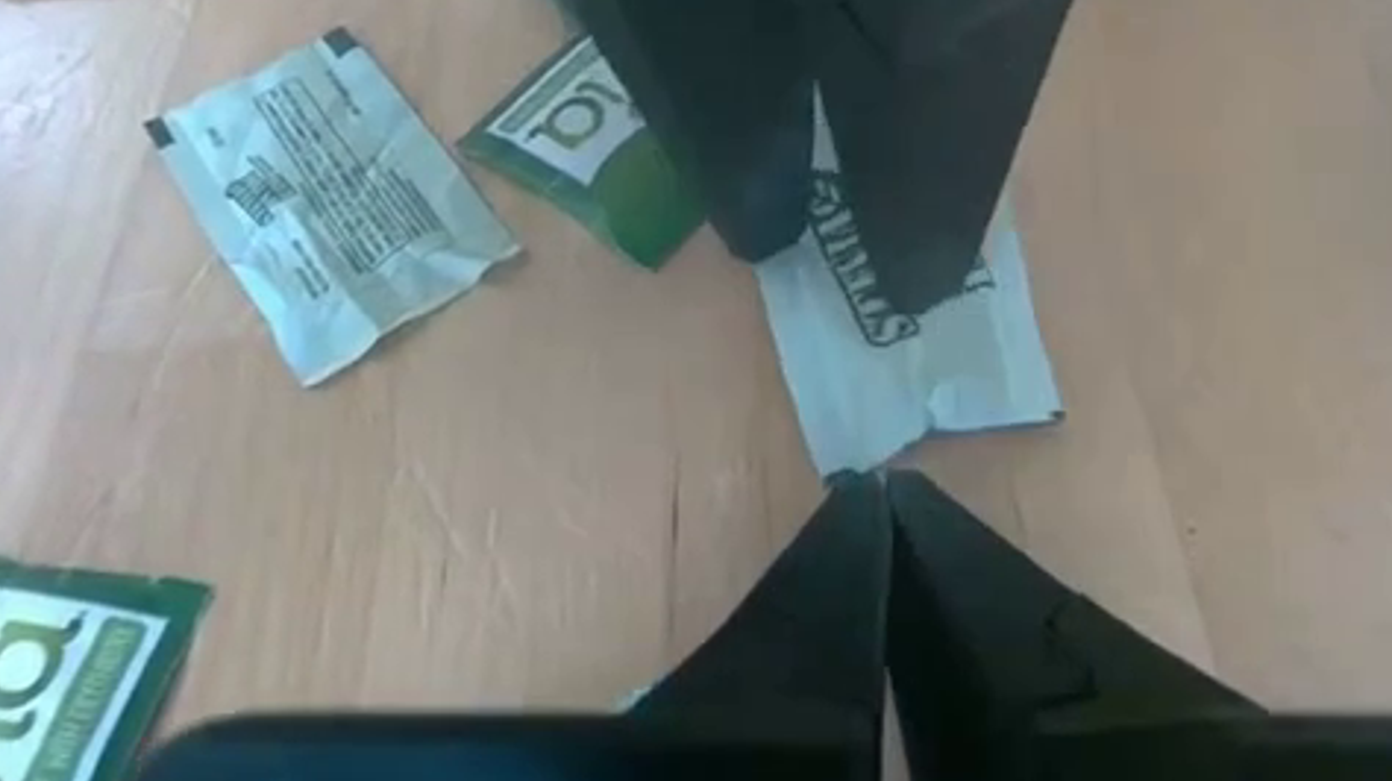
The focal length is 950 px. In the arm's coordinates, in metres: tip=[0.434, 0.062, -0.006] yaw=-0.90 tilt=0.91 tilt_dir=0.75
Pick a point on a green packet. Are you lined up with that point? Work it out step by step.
Green packet: at (19, 665)
Spot straight below the gripper: (892, 537)
Error right in the picture ~ -0.102 m
Error up in the picture ~ -0.013 m
Picture right, in the arm's axes = (cos(yaw), sin(yaw)) = (cos(-0.90), sin(-0.90)) = (0.622, -0.783)
Picture up, in the arm's axes = (-sin(yaw), cos(yaw)) = (0.783, 0.622)
Move = error right * picture right + error up * picture up = -0.102 * (0.622, -0.783) + (-0.013) * (0.783, 0.622) = (-0.074, 0.072) m
New position = tip + move = (0.434, 0.062) + (-0.074, 0.072) = (0.360, 0.134) m
Length of the move = sqrt((-0.074)**2 + 0.072**2) = 0.103 m
Lined up (within 0.02 m)? 0.103 >= 0.02, so no
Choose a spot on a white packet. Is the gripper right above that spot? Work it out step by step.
White packet: at (350, 224)
Spot straight below the gripper: (892, 537)
Error right in the picture ~ -0.076 m
Error up in the picture ~ 0.049 m
Picture right, in the arm's axes = (cos(yaw), sin(yaw)) = (cos(-0.90), sin(-0.90)) = (0.622, -0.783)
Picture up, in the arm's axes = (-sin(yaw), cos(yaw)) = (0.783, 0.622)
Move = error right * picture right + error up * picture up = -0.076 * (0.622, -0.783) + 0.049 * (0.783, 0.622) = (-0.009, 0.090) m
New position = tip + move = (0.434, 0.062) + (-0.009, 0.090) = (0.425, 0.152) m
Length of the move = sqrt((-0.009)**2 + 0.090**2) = 0.090 m
Lined up (within 0.02 m)? 0.090 >= 0.02, so no
